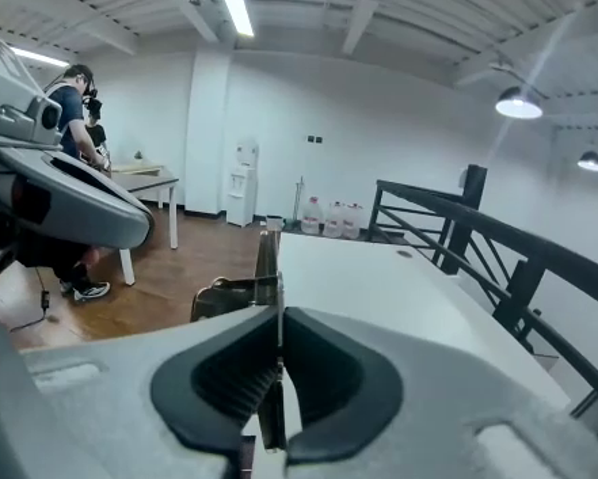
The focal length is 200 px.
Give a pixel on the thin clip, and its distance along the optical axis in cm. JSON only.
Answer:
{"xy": [262, 265], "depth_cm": 15.0}

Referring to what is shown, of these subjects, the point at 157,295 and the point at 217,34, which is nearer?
the point at 157,295

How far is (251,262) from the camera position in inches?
79.21

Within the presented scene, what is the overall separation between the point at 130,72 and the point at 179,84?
108.4 centimetres

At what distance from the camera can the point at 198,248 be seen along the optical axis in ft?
6.608

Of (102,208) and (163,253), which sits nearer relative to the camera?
(102,208)

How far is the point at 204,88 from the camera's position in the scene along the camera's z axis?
2175 millimetres

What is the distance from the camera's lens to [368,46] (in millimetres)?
2086

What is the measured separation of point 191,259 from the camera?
1.815m

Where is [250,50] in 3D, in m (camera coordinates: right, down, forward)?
(-0.673, -2.655, 2.114)

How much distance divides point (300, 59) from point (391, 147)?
6.015 feet

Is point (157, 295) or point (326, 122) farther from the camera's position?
point (326, 122)

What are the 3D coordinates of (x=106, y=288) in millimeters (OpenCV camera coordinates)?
(-1388, 418, 1155)

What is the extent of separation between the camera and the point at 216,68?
6.824ft

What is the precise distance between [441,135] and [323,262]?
10.860ft

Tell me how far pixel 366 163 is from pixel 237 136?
1.906 m

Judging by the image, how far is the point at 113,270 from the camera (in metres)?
1.359

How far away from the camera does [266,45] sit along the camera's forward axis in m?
2.081
